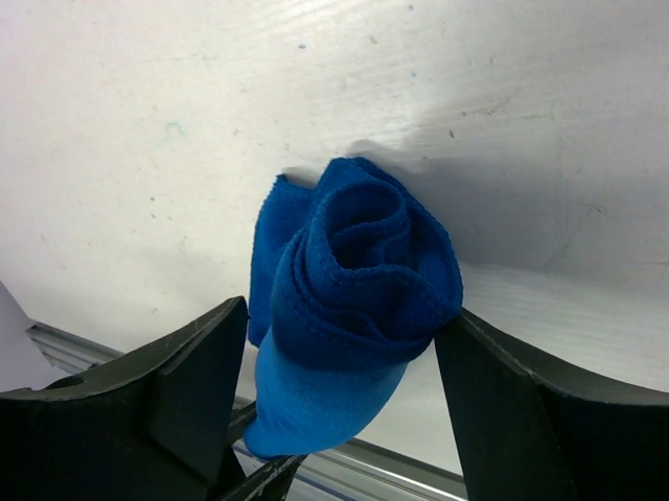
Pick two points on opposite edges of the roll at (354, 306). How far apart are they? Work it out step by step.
Physical span ~ 10.9 cm
Edge pixels: (350, 437), (360, 158)
Span in the image = sqrt((360 - 350)**2 + (437 - 158)**2) = 279 px
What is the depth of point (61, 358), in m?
0.617
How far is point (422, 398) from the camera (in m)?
0.228
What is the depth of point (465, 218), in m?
0.157
